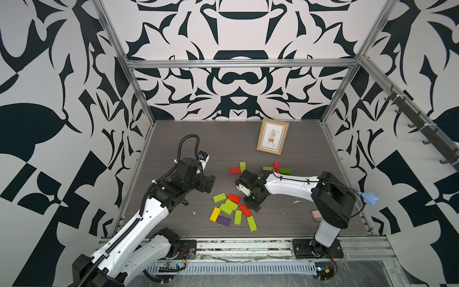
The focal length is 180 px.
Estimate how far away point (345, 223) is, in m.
0.456
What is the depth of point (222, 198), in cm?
88.4
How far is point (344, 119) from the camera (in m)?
1.066
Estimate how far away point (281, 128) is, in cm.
101.0
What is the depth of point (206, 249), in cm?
76.4
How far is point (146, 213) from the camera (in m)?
0.478
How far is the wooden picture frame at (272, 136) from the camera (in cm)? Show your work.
Real span ≈ 18.8 cm
Edges: (269, 152), (276, 120)
Span in pixels = sqrt((276 - 269)^2 + (152 - 120)^2) = 33 px
Depth = focal length * real span / span in pixels = 180 * 18.8 / 33 = 102.5 cm
